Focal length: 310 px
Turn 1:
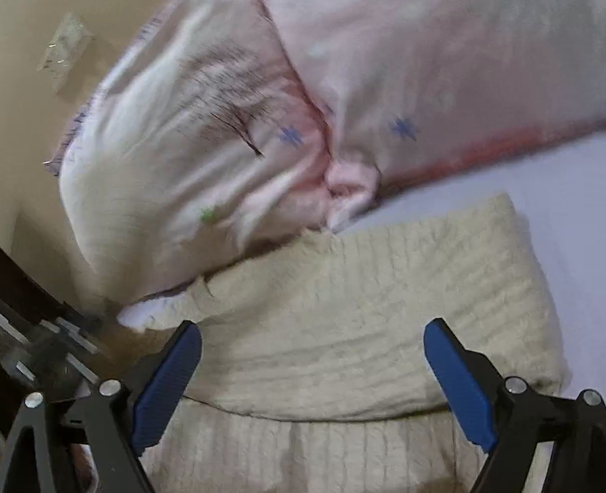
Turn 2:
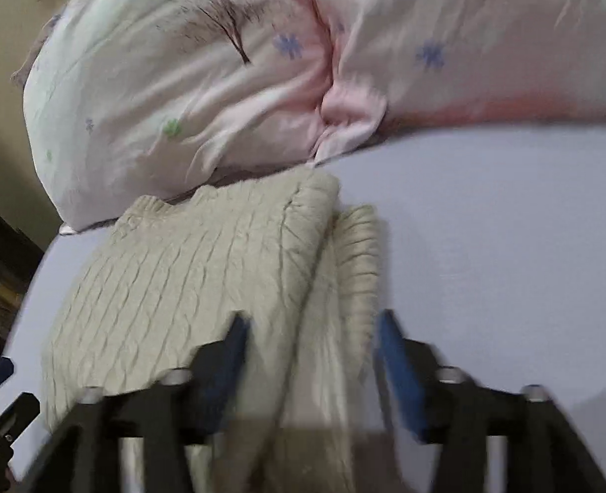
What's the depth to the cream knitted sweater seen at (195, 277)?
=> ~16.5 centimetres
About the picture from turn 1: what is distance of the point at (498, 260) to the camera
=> ~19.4 centimetres
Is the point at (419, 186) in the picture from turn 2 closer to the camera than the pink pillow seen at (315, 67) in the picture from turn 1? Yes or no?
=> yes
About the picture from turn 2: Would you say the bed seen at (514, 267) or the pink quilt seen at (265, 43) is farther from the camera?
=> the pink quilt
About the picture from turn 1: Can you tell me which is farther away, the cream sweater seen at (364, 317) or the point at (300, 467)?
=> the cream sweater seen at (364, 317)
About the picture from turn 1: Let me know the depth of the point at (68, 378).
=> ~16.7 centimetres
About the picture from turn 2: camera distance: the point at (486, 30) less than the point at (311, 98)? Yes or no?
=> yes
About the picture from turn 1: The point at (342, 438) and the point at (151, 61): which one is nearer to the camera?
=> the point at (342, 438)
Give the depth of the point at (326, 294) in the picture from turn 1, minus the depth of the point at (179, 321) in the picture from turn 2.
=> 12.6 centimetres
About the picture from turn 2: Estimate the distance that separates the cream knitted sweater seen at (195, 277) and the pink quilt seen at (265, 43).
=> ~21.2 centimetres
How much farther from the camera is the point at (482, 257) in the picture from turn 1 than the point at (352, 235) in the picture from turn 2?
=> 3.8 centimetres
